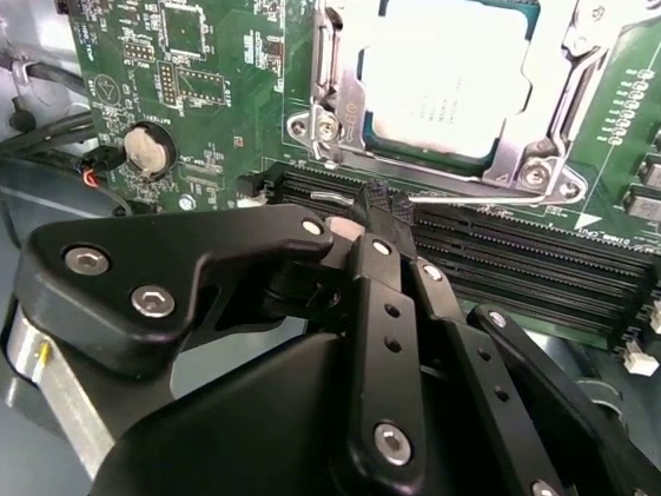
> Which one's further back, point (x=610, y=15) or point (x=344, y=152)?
Point (x=344, y=152).
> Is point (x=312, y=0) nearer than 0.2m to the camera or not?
Yes.
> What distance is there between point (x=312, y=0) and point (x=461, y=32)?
0.047m.
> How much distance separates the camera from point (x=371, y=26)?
0.135m.
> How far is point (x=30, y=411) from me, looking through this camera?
0.078m.
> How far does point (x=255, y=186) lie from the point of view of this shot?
0.169m.
